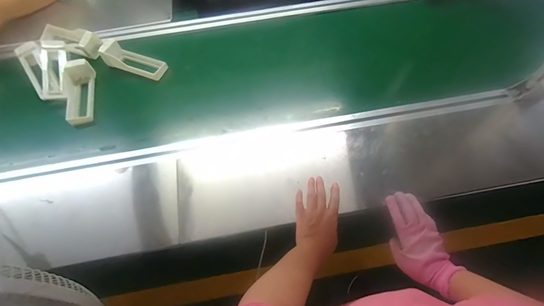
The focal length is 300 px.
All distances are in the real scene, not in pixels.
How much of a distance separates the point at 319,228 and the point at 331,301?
0.763m

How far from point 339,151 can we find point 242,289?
103.7 cm

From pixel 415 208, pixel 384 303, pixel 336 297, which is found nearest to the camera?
pixel 384 303

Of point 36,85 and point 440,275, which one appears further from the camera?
point 36,85

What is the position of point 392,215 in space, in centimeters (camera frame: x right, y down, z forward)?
(22.5, 11.6, 56.1)

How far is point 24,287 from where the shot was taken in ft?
1.028

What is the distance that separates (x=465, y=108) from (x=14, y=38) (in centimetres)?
124.5

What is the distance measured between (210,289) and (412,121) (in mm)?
1208

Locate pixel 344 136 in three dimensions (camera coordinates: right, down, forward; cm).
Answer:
(15.7, -3.6, 64.8)

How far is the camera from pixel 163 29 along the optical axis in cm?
82.9

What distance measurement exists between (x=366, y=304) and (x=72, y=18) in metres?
1.161

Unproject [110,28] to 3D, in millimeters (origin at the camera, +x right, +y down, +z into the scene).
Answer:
(-458, -353, 850)

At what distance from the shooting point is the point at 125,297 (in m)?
1.279

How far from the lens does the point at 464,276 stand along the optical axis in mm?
474

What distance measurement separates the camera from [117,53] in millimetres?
783

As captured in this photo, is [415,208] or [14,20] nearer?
[415,208]

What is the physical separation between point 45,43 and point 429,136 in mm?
946

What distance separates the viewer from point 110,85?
0.766 m

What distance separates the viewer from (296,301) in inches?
15.69

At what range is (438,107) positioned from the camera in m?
0.698

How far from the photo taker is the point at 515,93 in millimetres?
700

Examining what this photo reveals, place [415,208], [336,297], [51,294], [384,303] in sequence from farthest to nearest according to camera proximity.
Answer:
[336,297]
[415,208]
[51,294]
[384,303]

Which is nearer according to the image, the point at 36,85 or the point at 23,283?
the point at 23,283
